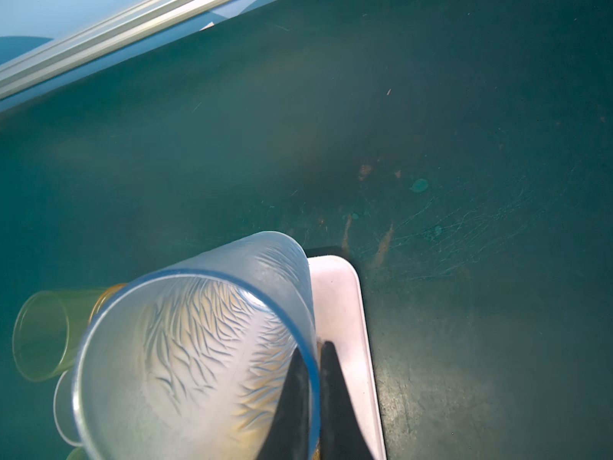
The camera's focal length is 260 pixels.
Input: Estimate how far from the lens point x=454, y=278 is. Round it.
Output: 0.30 metres
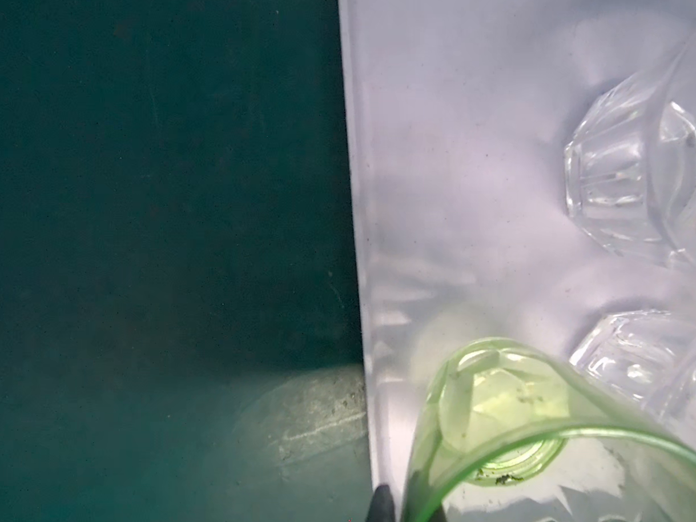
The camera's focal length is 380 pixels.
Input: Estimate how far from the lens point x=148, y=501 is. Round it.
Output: 0.17 metres
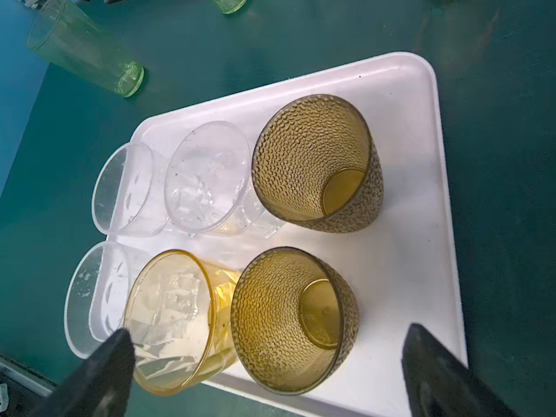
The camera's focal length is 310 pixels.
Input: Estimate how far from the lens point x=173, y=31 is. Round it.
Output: 0.46 metres
